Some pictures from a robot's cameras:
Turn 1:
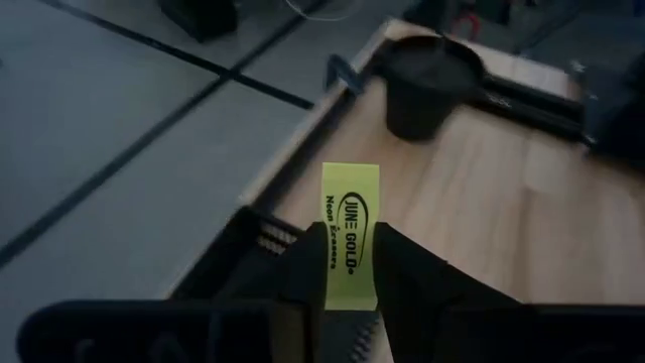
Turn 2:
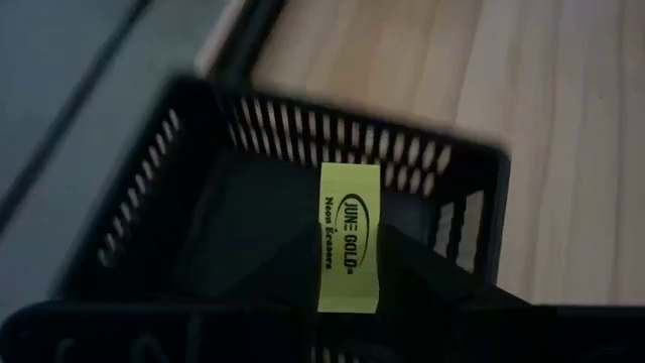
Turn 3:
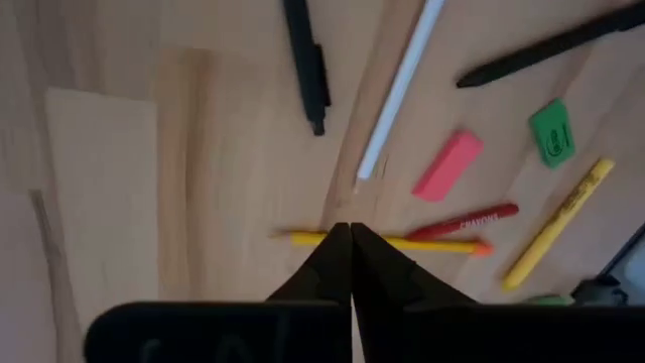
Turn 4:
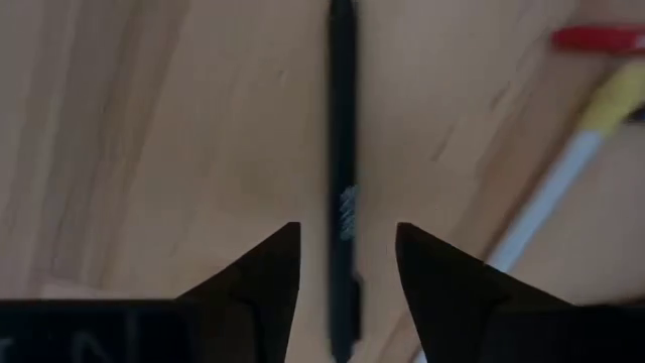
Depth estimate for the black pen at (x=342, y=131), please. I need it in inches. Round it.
4 inches
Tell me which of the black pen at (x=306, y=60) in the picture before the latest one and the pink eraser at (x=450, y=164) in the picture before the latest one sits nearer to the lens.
The black pen
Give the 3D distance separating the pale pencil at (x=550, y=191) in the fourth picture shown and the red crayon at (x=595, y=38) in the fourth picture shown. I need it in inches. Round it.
2 inches
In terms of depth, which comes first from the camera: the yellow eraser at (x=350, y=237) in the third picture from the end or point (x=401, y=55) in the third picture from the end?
The yellow eraser at (x=350, y=237) in the third picture from the end
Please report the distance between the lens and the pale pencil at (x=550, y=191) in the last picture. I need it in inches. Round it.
5 inches
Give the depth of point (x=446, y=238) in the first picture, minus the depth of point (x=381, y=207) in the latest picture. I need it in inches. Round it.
9 inches
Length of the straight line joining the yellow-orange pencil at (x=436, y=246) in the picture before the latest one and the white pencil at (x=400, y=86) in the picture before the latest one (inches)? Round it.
5 inches
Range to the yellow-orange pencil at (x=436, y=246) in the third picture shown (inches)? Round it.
9 inches
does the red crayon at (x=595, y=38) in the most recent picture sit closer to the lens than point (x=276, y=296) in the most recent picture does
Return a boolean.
False
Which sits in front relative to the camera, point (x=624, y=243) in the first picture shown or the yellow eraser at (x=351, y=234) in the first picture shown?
The yellow eraser at (x=351, y=234) in the first picture shown
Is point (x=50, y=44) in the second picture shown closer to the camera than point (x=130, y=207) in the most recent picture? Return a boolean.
False
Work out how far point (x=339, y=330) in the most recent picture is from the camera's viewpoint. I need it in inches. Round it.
5 inches
